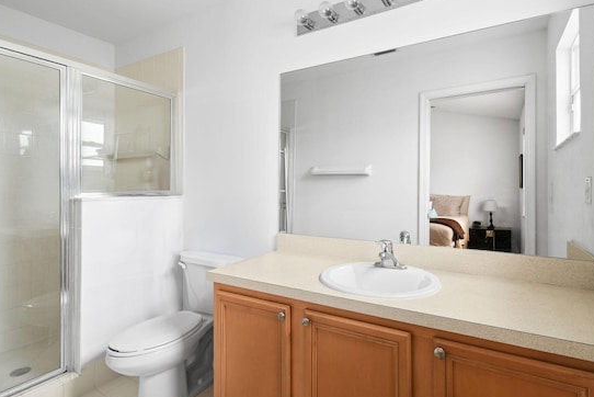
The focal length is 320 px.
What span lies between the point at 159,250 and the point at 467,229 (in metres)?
1.90

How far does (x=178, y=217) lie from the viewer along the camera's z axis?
2.38 metres

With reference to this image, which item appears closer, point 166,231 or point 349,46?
point 349,46

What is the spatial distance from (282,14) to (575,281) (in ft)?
6.44

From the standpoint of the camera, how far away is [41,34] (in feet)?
7.93

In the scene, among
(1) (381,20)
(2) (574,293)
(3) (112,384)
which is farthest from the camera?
(3) (112,384)

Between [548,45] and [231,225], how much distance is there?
1885mm

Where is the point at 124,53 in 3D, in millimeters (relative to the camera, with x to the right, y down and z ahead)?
(-1467, -1242, 2785)

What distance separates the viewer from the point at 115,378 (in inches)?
82.1

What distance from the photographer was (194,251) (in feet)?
7.55

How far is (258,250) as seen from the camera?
2051 millimetres

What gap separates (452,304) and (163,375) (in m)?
1.50

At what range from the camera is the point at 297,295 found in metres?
1.24

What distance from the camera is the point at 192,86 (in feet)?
7.69

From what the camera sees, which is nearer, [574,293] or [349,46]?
[574,293]

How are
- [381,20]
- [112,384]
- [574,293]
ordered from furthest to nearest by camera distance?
[112,384]
[381,20]
[574,293]

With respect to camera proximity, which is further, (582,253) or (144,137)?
(144,137)

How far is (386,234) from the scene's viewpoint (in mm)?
1625

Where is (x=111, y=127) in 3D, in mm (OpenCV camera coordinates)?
(-1209, -464, 2147)

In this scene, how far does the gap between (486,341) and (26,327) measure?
8.14ft

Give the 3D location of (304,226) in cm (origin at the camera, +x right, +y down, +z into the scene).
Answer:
(4, 16, 188)

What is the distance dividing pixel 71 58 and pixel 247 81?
1.59 m

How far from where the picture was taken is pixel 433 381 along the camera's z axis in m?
0.99
